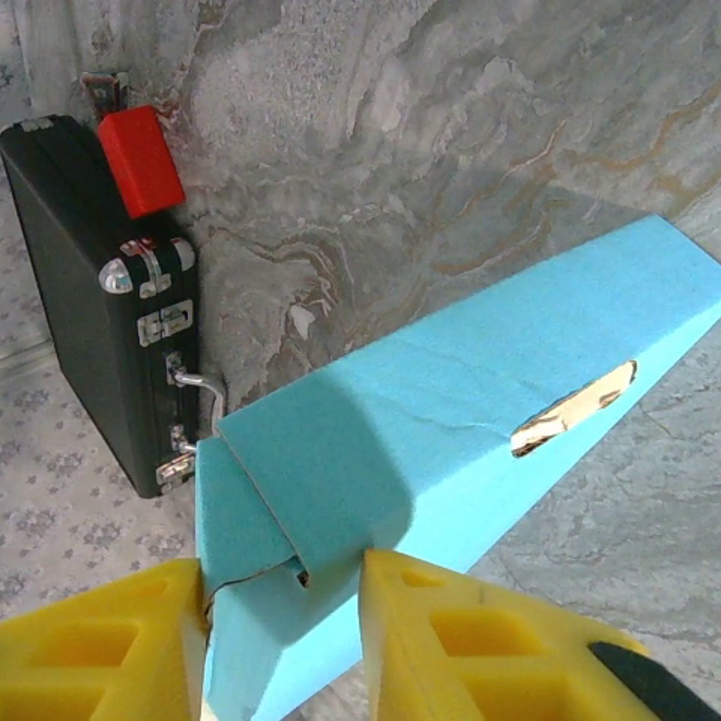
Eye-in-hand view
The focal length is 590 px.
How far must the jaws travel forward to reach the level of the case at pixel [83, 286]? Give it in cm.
31.5 centimetres

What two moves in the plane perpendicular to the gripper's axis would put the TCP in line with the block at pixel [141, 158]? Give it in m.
left by 0.084 metres, up by 0.032 metres

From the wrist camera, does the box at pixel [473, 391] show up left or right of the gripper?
right

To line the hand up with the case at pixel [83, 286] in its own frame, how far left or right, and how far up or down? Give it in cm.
left by 13.4 centimetres, down by 5.2 centimetres

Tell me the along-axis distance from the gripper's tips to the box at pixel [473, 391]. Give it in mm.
29 millimetres

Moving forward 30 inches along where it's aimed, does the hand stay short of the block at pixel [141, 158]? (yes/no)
no

